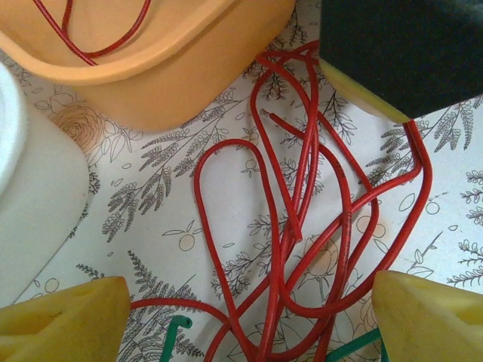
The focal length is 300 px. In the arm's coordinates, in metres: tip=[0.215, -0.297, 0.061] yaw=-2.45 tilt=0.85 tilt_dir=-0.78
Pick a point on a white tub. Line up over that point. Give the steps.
White tub: pixel (44, 173)
Spot straight below the gripper: (260, 293)
Offset right in the image ≈ -0.087 m
Offset up in the image ≈ 0.047 m
Image right, in the arm's axes = (cos(yaw), sin(yaw)) = (cos(-2.45), sin(-2.45)) = (-0.770, -0.638)
Image up, in the arm's axes = (-sin(yaw), cos(yaw)) = (0.638, -0.770)
Move = offset right * image right + offset up * image up = -0.087 * (-0.770, -0.638) + 0.047 * (0.638, -0.770) = (0.097, 0.019) m
Target = tip + move = (0.215, -0.297) + (0.097, 0.019) = (0.312, -0.278) m
Distance to move = sqrt(0.097^2 + 0.019^2) = 0.099 m
Lined up before moving (within 0.02 m)? 0.099 >= 0.02, so no
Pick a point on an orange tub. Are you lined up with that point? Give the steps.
Orange tub: pixel (193, 45)
Spot straight below the gripper: (260, 293)
Offset right in the image ≈ -0.020 m
Offset up in the image ≈ 0.093 m
Image right, in the arm's axes = (cos(yaw), sin(yaw)) = (cos(-2.45), sin(-2.45)) = (-0.770, -0.638)
Image up, in the arm's axes = (-sin(yaw), cos(yaw)) = (0.638, -0.770)
Move = offset right * image right + offset up * image up = -0.020 * (-0.770, -0.638) + 0.093 * (0.638, -0.770) = (0.075, -0.059) m
Target = tip + move = (0.215, -0.297) + (0.075, -0.059) = (0.290, -0.356) m
Distance to move = sqrt(0.075^2 + (-0.059)^2) = 0.095 m
Lined up (within 0.02 m)? 0.095 >= 0.02, so no
